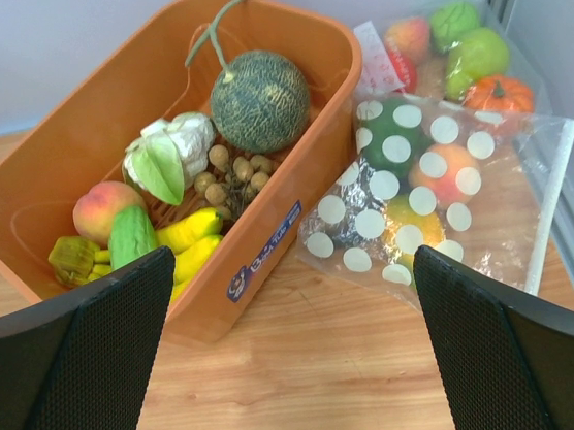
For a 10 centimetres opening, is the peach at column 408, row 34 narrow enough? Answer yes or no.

yes

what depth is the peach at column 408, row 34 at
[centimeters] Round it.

approx. 54 centimetres

